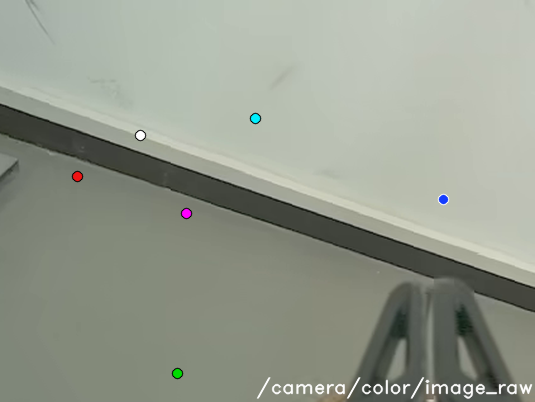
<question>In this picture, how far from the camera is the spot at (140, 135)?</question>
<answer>~785 mm</answer>
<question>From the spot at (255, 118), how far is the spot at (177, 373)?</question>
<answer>~294 mm</answer>
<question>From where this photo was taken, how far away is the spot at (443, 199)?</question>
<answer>~723 mm</answer>
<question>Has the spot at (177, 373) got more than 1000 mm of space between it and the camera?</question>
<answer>no</answer>
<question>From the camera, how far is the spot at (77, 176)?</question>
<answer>~812 mm</answer>
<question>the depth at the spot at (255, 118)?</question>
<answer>~736 mm</answer>
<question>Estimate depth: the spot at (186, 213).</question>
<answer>~796 mm</answer>
